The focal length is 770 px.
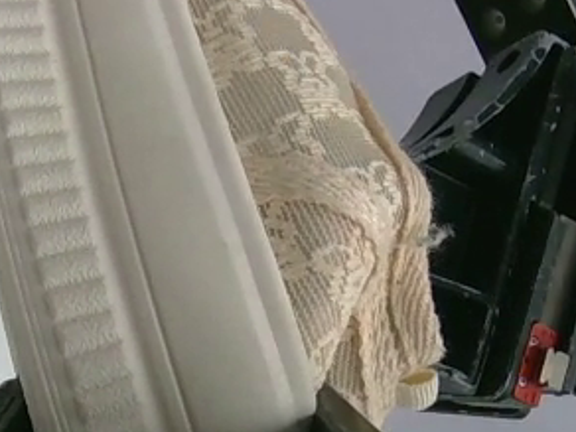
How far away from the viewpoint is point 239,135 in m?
0.157

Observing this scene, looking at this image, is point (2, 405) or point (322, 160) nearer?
point (2, 405)

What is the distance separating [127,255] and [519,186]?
0.125 m

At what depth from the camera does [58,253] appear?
0.377 feet

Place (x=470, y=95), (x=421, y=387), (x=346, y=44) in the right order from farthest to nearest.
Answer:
(x=346, y=44), (x=470, y=95), (x=421, y=387)

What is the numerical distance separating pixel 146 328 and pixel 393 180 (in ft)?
0.232

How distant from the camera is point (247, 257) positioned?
0.127 meters

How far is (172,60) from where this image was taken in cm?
13.0

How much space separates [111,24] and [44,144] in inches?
0.94

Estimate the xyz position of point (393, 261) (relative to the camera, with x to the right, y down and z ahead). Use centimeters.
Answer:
(2.2, 1.0, 17.1)

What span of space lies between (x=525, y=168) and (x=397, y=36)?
0.391 metres

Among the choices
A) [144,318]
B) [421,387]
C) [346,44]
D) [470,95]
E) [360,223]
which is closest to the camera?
[144,318]

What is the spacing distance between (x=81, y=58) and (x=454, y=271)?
0.125 metres

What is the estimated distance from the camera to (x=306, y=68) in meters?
0.168

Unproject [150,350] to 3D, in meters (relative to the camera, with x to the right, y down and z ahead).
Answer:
(-0.021, 0.021, 0.116)

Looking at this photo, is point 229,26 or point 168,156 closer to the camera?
point 168,156

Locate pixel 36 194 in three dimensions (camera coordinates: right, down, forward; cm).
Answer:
(-3.9, -0.4, 11.6)

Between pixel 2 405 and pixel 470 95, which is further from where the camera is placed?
pixel 470 95

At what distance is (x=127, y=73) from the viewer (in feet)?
0.417

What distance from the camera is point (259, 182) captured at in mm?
153

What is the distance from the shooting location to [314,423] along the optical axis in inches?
4.90

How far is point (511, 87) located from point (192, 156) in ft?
0.392

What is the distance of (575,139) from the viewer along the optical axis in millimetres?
222
